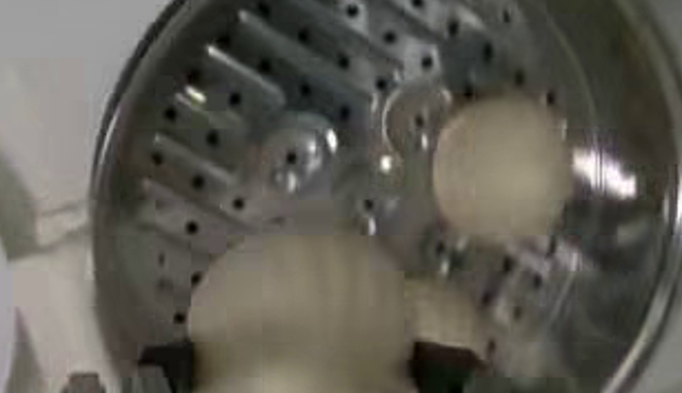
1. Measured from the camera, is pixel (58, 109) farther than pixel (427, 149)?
Yep
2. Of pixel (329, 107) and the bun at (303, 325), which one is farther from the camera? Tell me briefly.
It would be pixel (329, 107).
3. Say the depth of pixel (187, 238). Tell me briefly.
Maybe 37.3 cm.
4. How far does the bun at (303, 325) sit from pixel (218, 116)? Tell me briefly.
They're about 16.6 cm apart.
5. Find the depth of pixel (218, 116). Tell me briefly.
Maybe 36.3 cm.
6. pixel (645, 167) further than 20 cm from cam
Yep
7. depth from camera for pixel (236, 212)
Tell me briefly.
Maybe 37.8 cm.
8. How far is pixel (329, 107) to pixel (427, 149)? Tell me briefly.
About 6.0 cm apart.
